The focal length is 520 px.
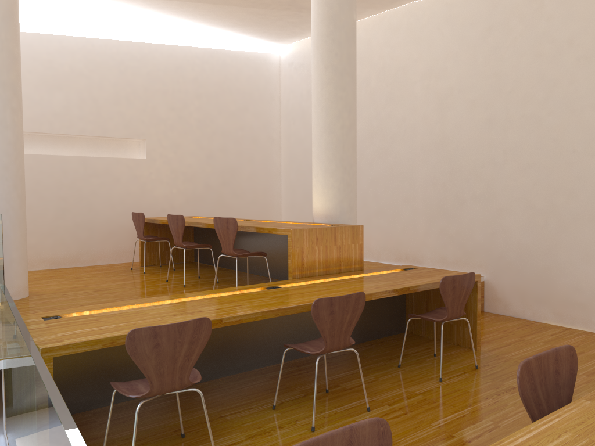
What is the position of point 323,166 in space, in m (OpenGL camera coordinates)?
(0.25, 0.52, -4.80)

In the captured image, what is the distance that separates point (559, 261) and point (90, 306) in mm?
4093

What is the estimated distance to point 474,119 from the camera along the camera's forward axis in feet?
18.0

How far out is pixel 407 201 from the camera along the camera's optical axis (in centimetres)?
625

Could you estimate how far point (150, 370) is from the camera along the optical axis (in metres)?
2.16

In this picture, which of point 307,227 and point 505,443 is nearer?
point 505,443

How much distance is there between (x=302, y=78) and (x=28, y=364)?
6.80 m

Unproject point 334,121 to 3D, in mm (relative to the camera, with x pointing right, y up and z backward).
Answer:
(345, 934, -4749)

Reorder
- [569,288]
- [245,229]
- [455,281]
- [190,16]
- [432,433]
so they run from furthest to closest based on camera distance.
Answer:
[190,16] → [569,288] → [245,229] → [455,281] → [432,433]

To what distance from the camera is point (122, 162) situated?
674 centimetres

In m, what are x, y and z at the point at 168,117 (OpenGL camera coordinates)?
(-1.78, 1.45, -7.10)

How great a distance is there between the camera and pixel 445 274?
4.09 meters

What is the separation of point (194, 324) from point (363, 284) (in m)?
1.66

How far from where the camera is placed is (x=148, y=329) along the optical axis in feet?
6.97

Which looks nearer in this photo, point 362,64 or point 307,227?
point 307,227

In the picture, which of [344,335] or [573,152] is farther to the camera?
[573,152]

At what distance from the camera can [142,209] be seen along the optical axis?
22.7ft

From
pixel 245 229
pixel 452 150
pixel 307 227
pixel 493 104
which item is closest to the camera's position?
pixel 307 227

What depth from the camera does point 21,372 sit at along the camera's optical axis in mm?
1785

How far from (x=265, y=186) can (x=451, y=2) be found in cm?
378

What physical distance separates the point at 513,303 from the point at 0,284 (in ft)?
14.8

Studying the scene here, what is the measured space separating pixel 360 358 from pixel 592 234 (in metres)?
2.43

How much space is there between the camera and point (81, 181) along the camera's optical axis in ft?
21.1
